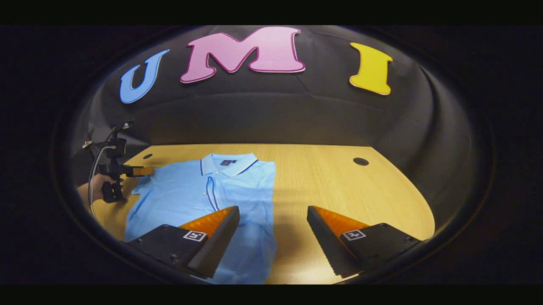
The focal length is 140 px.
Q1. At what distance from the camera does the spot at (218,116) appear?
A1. Somewhere near 44.0cm.

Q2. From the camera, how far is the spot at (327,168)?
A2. 37.9cm or so.

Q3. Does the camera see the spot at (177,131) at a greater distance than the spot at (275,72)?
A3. yep

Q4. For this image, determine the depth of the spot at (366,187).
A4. Estimated at 29.3cm.

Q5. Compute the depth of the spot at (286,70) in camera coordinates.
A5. It's 32.1cm away.

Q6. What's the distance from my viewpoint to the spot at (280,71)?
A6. Approximately 32.5cm.

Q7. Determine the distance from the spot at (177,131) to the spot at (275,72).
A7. About 48.8cm, straight-line.

